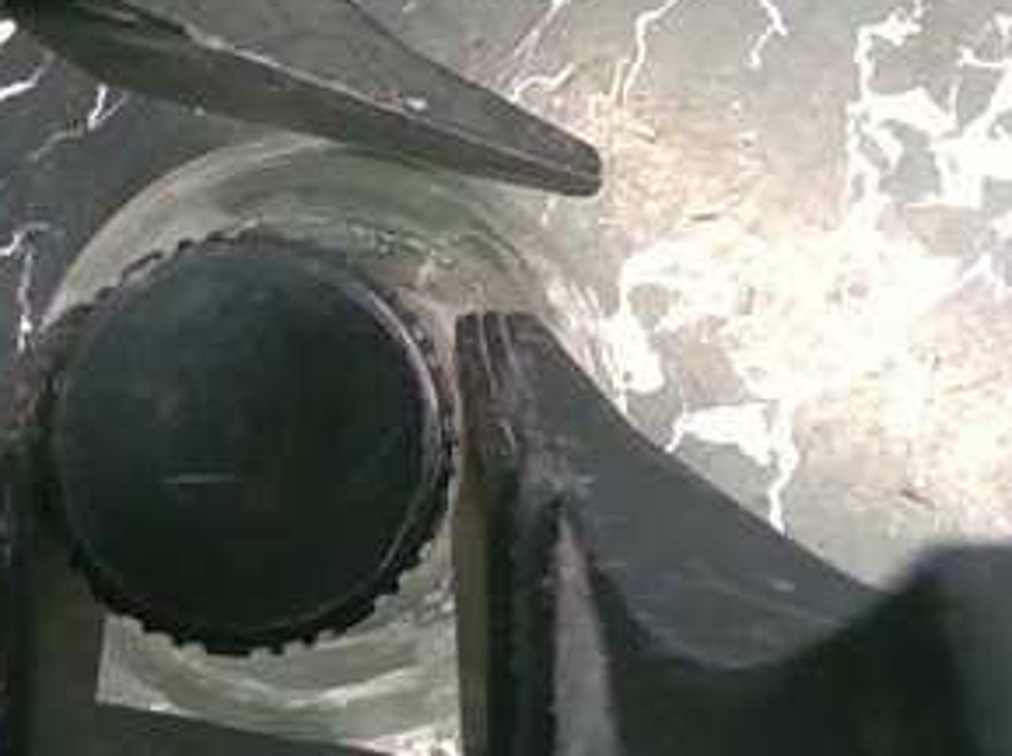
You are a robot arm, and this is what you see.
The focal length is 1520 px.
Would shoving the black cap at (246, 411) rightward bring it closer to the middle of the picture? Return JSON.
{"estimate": "yes"}
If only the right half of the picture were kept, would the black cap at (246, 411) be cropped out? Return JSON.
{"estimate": "yes"}
